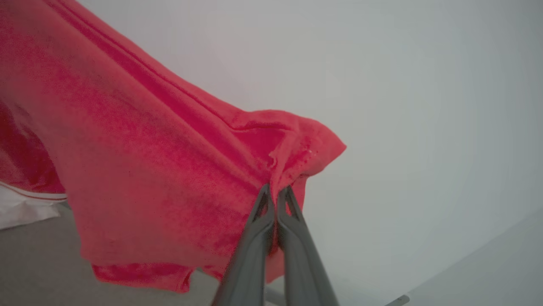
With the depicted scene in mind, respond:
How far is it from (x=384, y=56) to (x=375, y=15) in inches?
2.14

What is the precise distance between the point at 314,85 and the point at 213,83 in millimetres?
142

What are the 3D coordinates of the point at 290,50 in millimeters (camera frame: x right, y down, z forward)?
(28, -137, 288)

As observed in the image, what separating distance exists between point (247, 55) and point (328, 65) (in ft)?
0.37

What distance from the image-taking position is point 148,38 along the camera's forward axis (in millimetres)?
264

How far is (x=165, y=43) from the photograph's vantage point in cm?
27.2

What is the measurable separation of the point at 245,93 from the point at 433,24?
27.1 centimetres

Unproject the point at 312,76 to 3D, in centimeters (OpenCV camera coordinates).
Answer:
(6.1, -10.6, 29.9)

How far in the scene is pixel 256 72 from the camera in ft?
0.98

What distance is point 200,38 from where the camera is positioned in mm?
281

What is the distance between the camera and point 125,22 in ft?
0.86

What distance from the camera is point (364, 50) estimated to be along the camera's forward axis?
0.29 m

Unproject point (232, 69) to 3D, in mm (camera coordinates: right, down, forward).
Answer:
(-53, -114, 295)

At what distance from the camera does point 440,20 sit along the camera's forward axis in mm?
274

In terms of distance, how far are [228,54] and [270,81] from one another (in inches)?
2.72

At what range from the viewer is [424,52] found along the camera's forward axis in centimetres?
28.4

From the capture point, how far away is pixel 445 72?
292 millimetres
